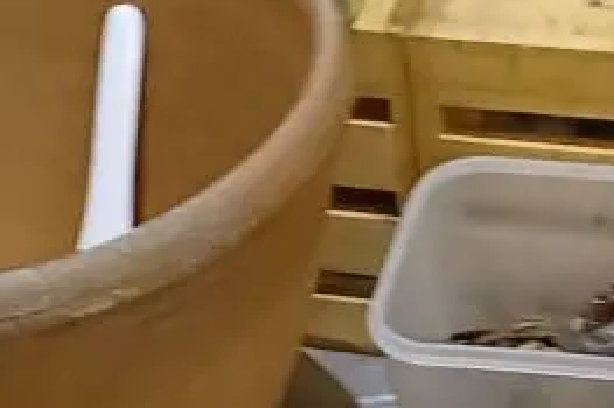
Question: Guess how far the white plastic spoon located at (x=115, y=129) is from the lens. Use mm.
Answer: 1261mm

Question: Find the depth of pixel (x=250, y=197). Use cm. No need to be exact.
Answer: 109cm

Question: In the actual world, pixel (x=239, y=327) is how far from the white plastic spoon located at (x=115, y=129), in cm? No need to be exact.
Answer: 18cm

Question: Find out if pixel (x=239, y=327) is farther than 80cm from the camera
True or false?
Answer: true

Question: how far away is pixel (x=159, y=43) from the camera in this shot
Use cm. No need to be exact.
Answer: 125cm

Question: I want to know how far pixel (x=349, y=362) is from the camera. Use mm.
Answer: 1384mm

